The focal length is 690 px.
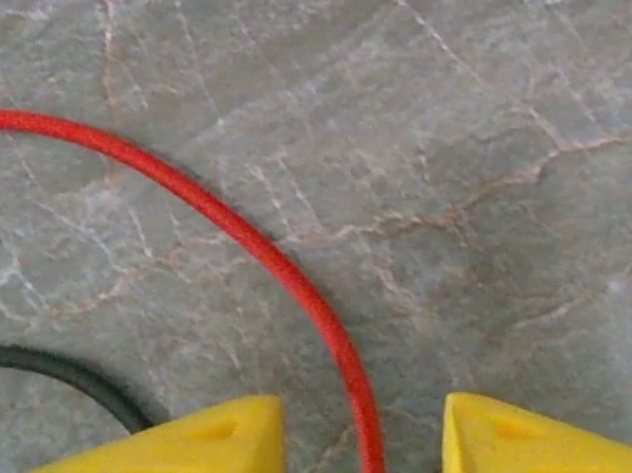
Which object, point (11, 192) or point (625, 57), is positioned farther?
point (11, 192)

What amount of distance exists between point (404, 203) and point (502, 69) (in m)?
0.03

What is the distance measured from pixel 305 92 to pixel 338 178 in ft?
0.05

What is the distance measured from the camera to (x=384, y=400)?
10.5cm

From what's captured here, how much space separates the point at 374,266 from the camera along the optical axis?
10.5 centimetres

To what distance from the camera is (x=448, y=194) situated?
10.2cm

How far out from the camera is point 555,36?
0.10m

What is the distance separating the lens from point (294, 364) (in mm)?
108

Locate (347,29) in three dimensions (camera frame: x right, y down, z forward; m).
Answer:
(0.005, -0.032, 0.105)

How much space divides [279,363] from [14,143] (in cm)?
5.7

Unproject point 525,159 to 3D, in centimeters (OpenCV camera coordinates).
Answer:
(3.1, -1.2, 10.0)

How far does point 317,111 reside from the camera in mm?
106

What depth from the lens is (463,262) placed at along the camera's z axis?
102 millimetres

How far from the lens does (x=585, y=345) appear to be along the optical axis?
0.10m

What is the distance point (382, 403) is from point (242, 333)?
24 mm

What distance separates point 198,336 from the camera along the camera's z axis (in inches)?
4.37

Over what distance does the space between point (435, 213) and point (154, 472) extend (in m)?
0.05

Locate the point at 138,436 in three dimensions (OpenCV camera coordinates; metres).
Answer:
(-0.020, 0.022, 0.081)

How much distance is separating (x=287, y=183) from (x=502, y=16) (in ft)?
0.14
